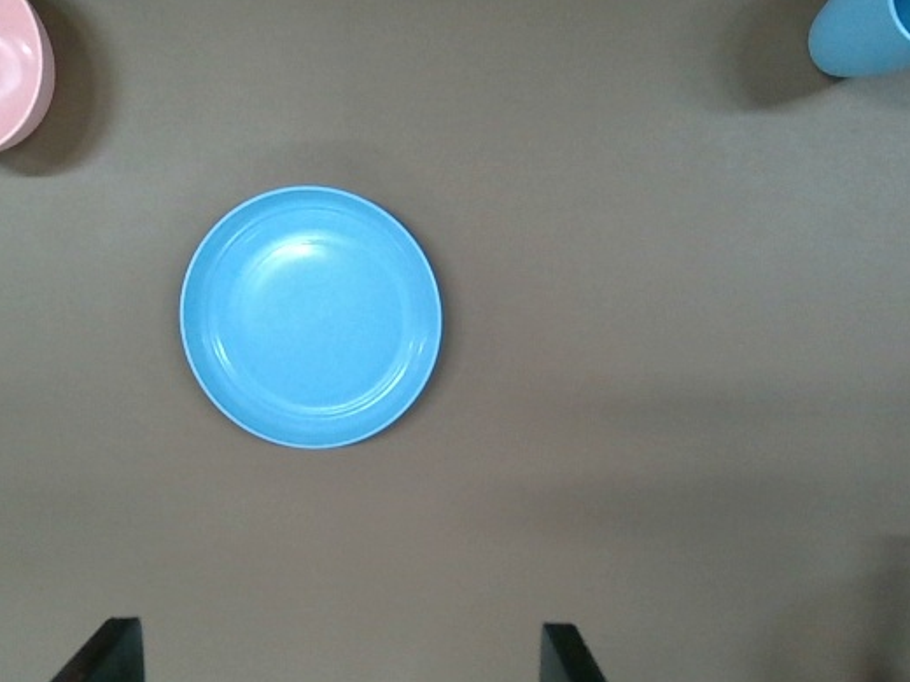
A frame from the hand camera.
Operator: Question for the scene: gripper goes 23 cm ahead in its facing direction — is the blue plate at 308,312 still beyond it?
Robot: yes
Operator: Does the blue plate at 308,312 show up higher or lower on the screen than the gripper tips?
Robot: higher
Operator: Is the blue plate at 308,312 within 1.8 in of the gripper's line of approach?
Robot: no
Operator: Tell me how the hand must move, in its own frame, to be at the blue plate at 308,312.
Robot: 5.1 cm to the left, 8.0 cm up, 37.6 cm forward
